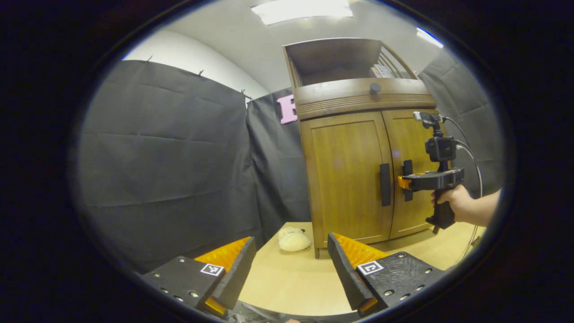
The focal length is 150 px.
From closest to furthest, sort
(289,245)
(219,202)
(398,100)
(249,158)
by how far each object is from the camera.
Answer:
(398,100) → (289,245) → (219,202) → (249,158)

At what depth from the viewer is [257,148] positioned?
109.3 cm

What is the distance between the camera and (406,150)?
0.26 metres

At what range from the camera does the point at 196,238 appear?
60.9cm

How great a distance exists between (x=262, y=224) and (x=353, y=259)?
1134 millimetres

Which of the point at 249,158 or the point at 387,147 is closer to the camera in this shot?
the point at 387,147

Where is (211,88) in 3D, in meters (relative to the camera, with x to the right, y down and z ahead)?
(-0.586, -0.672, 0.866)

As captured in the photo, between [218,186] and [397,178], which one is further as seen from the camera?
[218,186]

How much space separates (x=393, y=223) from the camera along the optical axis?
264 millimetres

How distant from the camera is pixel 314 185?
338 millimetres

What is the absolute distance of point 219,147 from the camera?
90.7 cm

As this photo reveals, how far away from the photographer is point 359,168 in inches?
11.88

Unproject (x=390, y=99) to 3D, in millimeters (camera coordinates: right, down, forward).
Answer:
(268, -188, 261)

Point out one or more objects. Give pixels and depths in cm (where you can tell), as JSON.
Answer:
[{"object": "round knob", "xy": [374, 88], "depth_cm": 26.1}, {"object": "wooden shoe cabinet", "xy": [350, 215], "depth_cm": 30.8}, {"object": "light wooden floor", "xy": [291, 283]}, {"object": "black vertical handle", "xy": [385, 184], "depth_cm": 26.9}]

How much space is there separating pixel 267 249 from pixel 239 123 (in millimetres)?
1053

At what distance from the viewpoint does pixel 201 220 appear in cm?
67.8

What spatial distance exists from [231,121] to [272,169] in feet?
1.78

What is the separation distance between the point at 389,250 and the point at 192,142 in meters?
1.09
